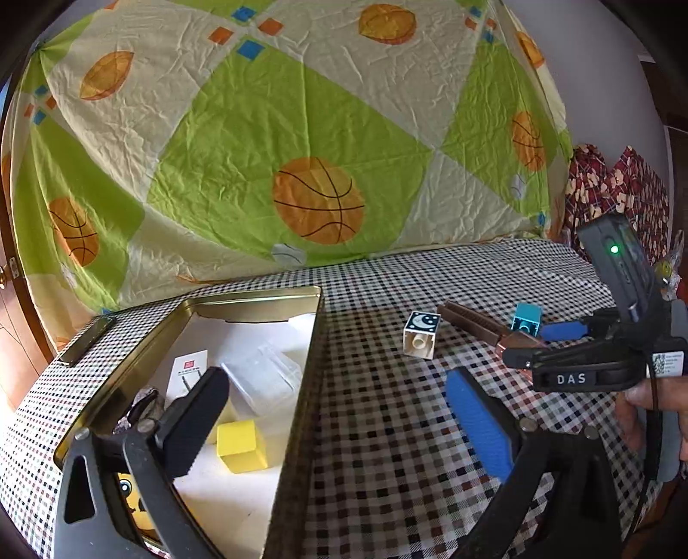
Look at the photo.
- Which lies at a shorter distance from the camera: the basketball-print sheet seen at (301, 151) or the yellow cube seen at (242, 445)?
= yellow cube
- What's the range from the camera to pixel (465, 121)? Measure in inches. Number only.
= 15.9
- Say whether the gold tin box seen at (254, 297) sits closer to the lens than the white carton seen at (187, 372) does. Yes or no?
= no
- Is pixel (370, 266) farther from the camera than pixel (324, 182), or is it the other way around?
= pixel (370, 266)
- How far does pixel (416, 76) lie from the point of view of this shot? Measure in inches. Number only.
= 13.9
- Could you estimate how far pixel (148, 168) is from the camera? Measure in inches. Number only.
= 12.8
